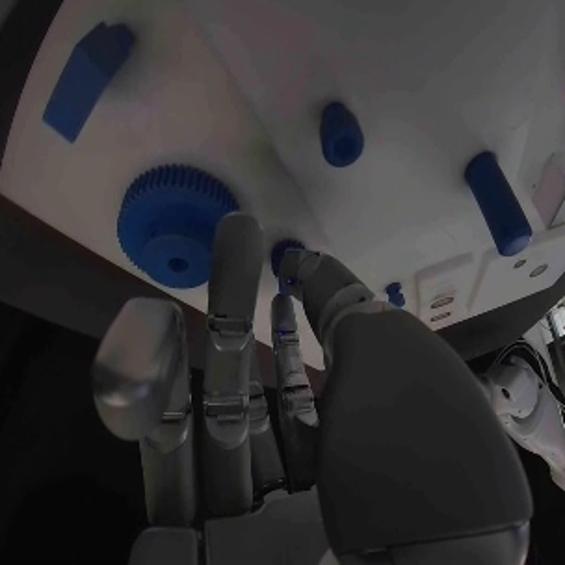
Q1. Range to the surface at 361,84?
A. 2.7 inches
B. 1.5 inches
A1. A

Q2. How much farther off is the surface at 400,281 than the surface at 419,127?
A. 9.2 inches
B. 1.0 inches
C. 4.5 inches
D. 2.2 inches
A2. C

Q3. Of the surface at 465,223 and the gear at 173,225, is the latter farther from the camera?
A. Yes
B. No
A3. B

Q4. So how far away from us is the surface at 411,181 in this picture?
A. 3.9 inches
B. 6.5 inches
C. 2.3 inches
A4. A

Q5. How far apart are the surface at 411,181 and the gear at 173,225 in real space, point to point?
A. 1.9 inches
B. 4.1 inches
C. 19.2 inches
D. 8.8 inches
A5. B

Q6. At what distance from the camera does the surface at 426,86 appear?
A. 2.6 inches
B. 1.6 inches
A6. A

